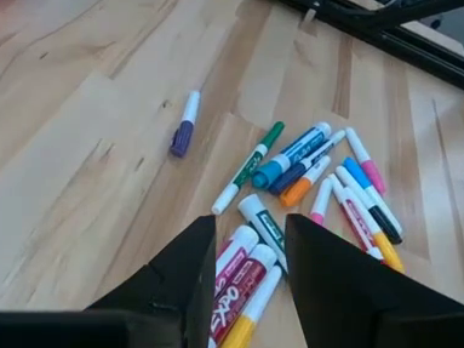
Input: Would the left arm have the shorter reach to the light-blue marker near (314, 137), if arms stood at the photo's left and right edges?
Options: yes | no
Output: no
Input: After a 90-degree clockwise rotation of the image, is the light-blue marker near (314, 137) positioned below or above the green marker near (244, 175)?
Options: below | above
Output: below
